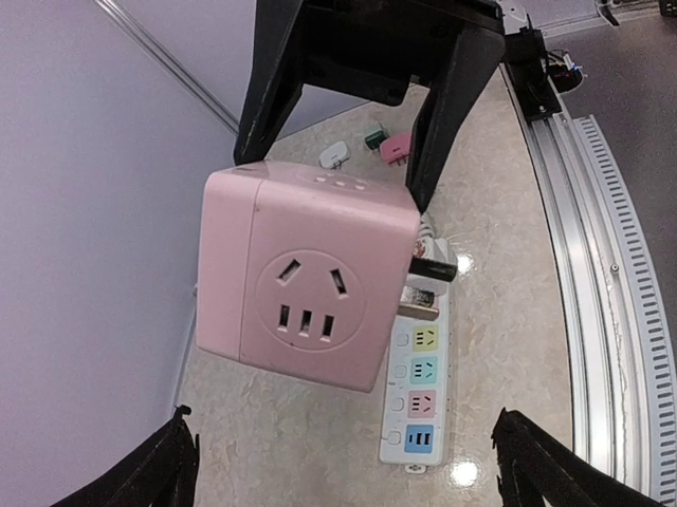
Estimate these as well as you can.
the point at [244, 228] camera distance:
9.7 centimetres
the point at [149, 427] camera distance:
64.1 centimetres
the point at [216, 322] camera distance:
10.8 centimetres
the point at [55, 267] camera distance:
55.0 centimetres
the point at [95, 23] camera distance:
65.5 centimetres
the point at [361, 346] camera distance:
10.5 centimetres
